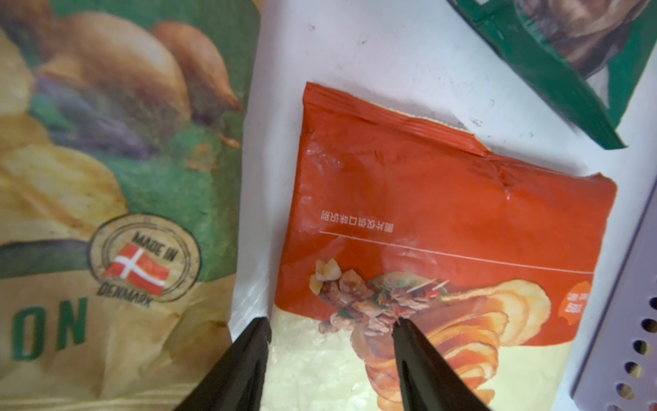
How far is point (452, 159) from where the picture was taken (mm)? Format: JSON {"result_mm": 106}
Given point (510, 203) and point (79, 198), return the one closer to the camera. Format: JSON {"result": "point (79, 198)"}
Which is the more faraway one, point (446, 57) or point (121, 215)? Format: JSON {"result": "point (446, 57)"}
